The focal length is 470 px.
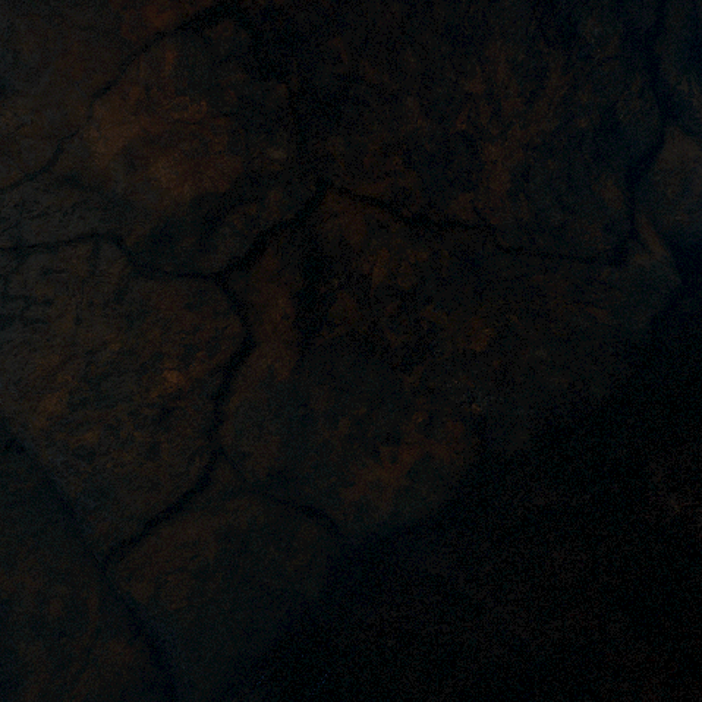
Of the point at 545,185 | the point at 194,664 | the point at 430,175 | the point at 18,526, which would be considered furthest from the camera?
the point at 545,185

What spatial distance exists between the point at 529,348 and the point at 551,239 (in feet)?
5.30

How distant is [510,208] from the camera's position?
4578mm

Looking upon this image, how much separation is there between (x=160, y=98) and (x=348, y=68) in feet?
4.95

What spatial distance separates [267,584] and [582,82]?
5462 millimetres

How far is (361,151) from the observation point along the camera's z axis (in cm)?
399

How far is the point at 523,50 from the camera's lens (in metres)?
4.58

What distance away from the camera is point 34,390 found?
3.32m

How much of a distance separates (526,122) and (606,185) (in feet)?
3.51

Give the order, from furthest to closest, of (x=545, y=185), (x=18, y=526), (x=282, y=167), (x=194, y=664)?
(x=545, y=185), (x=282, y=167), (x=18, y=526), (x=194, y=664)

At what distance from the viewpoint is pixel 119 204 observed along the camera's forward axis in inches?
140

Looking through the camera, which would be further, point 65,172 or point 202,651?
point 65,172

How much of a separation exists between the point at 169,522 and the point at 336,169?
9.71 ft

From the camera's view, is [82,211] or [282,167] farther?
[282,167]

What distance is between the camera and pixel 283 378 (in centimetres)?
370

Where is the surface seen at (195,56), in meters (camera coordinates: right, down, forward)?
(-1.14, -2.17, 3.65)

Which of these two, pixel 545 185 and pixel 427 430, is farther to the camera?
pixel 545 185

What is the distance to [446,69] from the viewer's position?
4.33 metres

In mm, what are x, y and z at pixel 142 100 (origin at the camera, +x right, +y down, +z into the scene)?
(-1492, -1793, 3541)

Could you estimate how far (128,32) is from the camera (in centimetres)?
338

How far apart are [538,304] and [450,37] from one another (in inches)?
98.6

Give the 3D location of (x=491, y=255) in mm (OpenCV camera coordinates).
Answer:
(1275, -845, 4240)

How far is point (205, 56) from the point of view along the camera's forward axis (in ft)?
12.1
